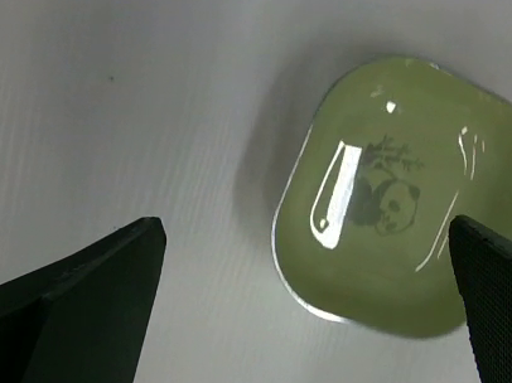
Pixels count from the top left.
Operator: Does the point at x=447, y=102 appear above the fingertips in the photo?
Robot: yes
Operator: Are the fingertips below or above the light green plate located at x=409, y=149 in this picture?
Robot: below
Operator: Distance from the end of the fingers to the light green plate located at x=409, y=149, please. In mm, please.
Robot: ~157mm
